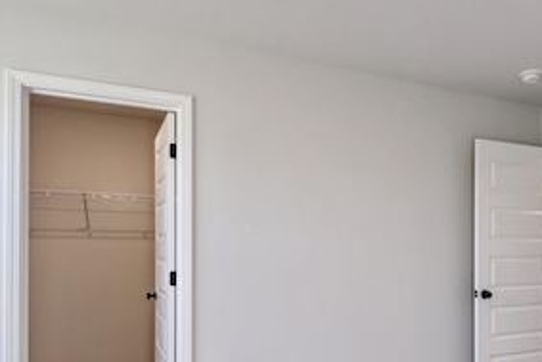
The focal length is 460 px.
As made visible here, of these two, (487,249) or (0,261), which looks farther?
(487,249)

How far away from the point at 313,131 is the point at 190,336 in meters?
1.47

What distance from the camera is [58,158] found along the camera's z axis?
4409 mm

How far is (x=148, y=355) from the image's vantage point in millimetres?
4370

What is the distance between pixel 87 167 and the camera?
14.6ft

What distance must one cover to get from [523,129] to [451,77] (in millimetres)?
972

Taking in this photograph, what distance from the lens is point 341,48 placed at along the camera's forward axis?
2893 millimetres

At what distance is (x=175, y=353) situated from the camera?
8.80 feet

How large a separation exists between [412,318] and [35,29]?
9.10 ft

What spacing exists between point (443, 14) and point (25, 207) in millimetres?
2348

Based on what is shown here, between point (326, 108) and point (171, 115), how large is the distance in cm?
96

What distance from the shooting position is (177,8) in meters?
2.60

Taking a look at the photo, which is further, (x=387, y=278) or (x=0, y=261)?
(x=387, y=278)

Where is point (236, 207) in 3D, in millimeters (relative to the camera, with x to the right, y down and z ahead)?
(-178, 182, 2846)

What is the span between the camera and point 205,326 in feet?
8.86

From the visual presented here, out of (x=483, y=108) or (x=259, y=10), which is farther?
(x=483, y=108)

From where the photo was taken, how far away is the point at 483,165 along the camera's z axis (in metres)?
3.24

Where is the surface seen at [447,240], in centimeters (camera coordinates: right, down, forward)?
(133, 45, 323)

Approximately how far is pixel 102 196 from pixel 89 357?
143 cm

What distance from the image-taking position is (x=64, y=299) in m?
4.29

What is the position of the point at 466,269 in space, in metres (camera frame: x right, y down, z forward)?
(1.50, 0.67, 3.25)
